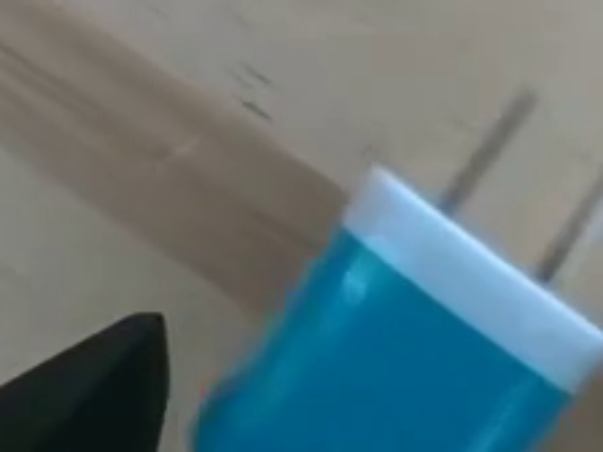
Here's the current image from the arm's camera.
the surface at [95, 340] camera distance: 9.9 cm
depth to the blue charger at [386, 407]: 9.1 cm
the surface at [28, 213] distance from viewpoint: 12.2 cm
